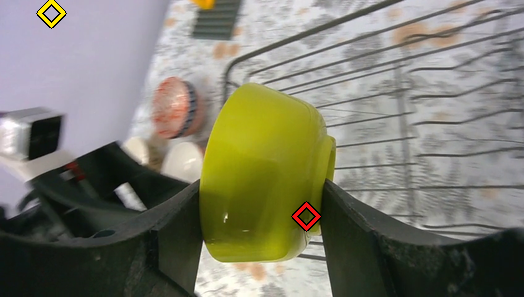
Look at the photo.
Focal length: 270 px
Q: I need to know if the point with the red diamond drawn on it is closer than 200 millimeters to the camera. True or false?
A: true
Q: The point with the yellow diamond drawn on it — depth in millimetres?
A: 562 millimeters
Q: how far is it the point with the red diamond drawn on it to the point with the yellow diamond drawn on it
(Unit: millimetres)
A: 720 millimeters
